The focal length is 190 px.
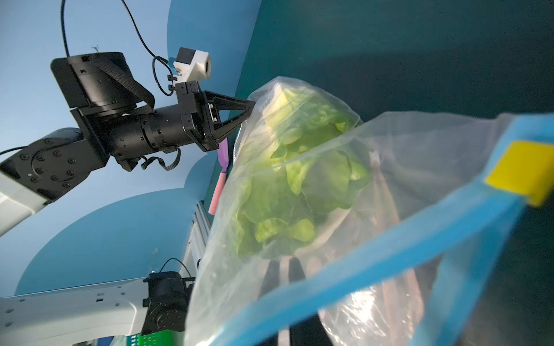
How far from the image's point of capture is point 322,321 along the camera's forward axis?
0.203ft

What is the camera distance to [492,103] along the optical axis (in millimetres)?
149

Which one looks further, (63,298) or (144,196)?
(144,196)

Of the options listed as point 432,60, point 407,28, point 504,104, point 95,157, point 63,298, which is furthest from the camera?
point 63,298

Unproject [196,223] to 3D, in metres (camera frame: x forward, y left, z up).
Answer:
(0.662, 0.274, -0.192)

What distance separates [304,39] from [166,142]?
282 mm

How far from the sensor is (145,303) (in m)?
0.326

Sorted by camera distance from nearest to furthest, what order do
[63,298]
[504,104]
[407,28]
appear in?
[504,104]
[407,28]
[63,298]

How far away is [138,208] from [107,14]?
0.469 metres

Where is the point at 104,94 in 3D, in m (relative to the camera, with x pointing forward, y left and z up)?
(0.226, 0.201, 0.074)

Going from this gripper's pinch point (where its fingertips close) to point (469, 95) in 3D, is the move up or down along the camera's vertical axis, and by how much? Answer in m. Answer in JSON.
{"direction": "up", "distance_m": 0.102}

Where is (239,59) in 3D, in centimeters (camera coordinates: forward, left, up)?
(58.2, 11.0, 28.9)

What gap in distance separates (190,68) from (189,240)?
60.3cm

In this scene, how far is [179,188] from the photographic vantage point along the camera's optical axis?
0.631 meters

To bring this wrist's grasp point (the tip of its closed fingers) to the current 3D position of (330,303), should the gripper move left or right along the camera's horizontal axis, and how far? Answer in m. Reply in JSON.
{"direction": "right", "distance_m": 0.017}

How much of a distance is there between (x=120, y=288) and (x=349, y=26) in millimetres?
528

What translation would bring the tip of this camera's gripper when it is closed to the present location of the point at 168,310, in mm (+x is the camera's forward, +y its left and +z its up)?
(244, 194, -189)

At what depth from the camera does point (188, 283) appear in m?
0.421

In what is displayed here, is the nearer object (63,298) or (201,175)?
(63,298)

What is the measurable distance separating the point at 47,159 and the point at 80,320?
22.4cm

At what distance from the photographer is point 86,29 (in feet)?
1.391

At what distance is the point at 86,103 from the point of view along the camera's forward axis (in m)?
0.221

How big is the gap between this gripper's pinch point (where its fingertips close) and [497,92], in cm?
20.0

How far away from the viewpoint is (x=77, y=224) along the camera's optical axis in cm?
53.3

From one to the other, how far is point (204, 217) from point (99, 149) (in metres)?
0.413

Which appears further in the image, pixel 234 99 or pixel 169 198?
pixel 169 198

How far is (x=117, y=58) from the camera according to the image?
0.746 ft
